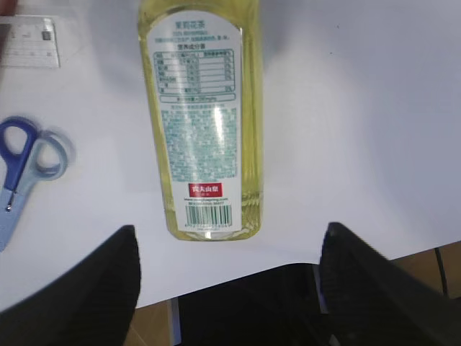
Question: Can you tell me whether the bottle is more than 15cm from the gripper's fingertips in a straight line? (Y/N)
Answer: N

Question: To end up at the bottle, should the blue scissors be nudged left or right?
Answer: right

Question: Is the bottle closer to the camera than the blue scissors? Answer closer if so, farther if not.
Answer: closer

